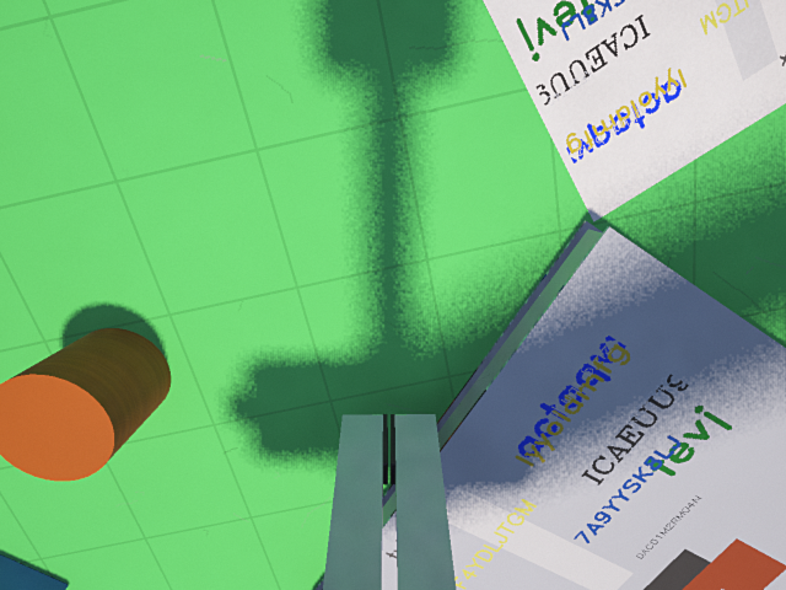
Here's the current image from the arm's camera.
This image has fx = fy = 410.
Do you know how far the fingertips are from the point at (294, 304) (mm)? 46 mm
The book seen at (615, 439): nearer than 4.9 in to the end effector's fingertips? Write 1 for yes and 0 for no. 1
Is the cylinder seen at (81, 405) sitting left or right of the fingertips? left
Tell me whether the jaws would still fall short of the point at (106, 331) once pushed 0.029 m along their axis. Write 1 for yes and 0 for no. 0
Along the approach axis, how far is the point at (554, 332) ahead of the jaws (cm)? 0.9 cm
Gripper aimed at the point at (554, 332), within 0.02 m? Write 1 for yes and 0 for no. 0
